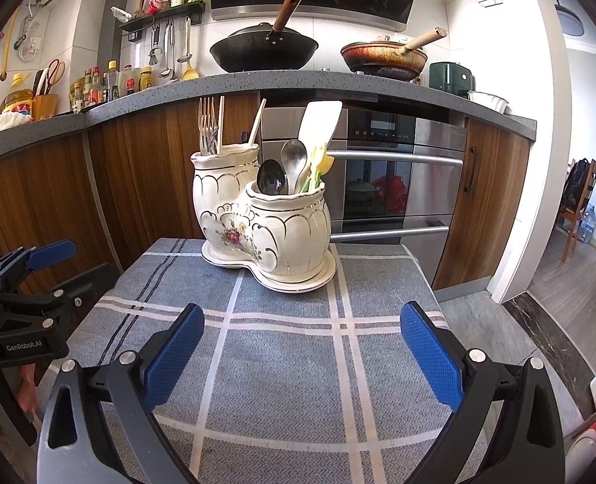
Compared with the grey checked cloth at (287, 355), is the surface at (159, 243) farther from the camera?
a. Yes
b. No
a.
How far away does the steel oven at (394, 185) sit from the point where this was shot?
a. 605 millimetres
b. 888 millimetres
a.
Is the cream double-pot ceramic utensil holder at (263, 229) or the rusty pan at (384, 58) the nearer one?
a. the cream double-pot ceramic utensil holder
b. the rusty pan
a.
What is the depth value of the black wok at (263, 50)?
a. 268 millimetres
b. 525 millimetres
b.
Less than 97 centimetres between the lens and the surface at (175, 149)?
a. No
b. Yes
b.
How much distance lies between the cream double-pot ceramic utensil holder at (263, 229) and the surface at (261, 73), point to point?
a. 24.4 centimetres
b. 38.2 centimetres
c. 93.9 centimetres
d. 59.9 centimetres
b.
